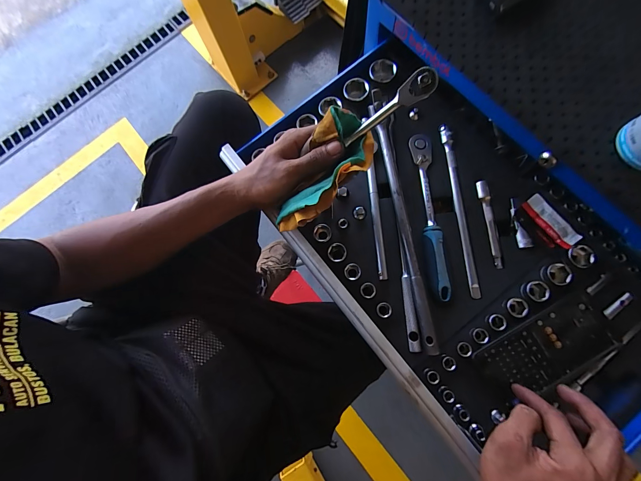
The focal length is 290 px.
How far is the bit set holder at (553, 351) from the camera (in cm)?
35.0
